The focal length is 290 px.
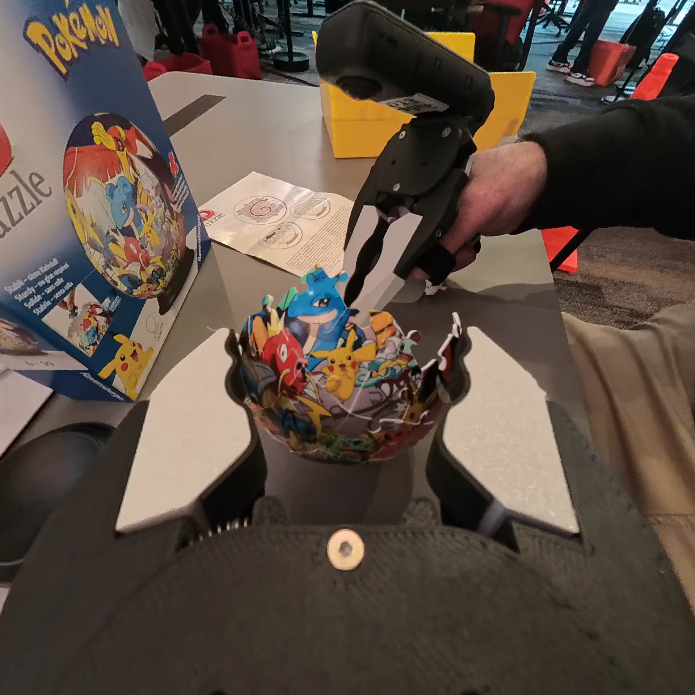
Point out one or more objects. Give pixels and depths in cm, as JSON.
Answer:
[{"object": "blue puzzle box", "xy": [94, 188], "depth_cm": 17.5}, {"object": "instruction sheet", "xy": [278, 222], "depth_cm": 35.5}, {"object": "grey table", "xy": [270, 124], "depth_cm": 51.4}, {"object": "half-built puzzle ball", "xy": [338, 376], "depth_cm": 11.2}, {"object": "black ball stand", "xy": [37, 481], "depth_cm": 17.7}, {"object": "yellow bin", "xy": [357, 127], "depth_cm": 41.5}]

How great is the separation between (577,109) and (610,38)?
2.095m

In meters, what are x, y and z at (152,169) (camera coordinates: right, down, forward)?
(-0.149, -0.137, 0.224)

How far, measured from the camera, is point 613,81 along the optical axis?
315.4 cm

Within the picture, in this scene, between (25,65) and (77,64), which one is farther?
(77,64)

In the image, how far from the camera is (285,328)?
0.119 metres

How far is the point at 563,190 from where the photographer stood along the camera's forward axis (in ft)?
0.738

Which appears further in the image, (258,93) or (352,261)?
(258,93)

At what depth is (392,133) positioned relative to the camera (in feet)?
1.400

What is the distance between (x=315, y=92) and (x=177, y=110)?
0.901 feet

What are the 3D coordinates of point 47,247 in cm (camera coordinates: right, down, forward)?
(-15.4, -5.1, 15.0)

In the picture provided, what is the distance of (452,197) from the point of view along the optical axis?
18.2 cm

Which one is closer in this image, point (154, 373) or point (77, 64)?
point (77, 64)

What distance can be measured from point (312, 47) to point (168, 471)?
16.182ft

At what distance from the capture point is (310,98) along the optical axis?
592mm

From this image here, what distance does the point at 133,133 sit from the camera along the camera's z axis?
7.98 inches

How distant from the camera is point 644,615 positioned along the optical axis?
0.045 m

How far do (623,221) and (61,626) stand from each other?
0.381 metres
